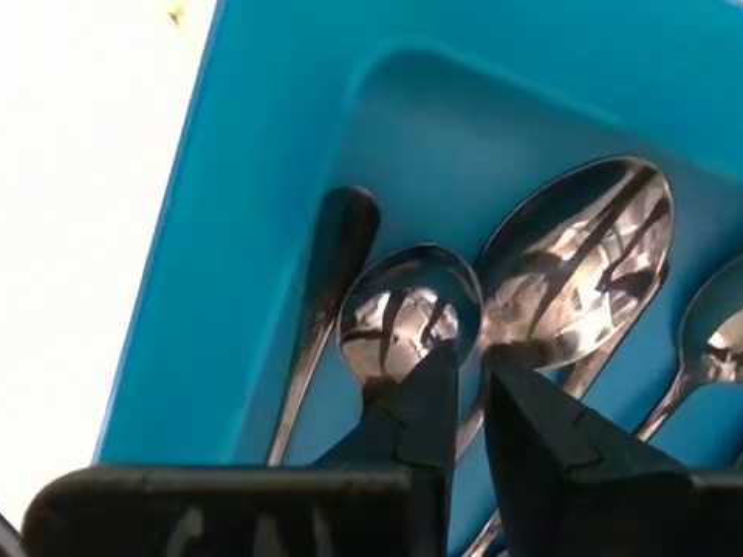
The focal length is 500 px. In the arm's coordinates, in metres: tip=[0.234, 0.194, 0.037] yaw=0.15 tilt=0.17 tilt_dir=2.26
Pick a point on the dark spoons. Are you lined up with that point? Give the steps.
Dark spoons: pixel (570, 294)
Going straight down, the gripper lands at: (470, 344)
Gap right in the image ≈ 0.023 m
Gap up in the image ≈ 0.013 m
Image right, in the arm's axes = (cos(yaw), sin(yaw)) = (cos(0.15), sin(0.15)) = (0.989, 0.149)
Image up, in the arm's axes = (-sin(yaw), cos(yaw)) = (-0.149, 0.989)
Move = gap right × image right + gap up × image up = 0.023 × (0.989, 0.149) + 0.013 × (-0.149, 0.989) = (0.021, 0.016) m
Target = tip + move = (0.234, 0.194) + (0.021, 0.016) = (0.255, 0.210) m
Length of the move = √(0.021² + 0.016²) = 0.026 m
Lined up (within 0.02 m)? 0.026 ≥ 0.02, so no
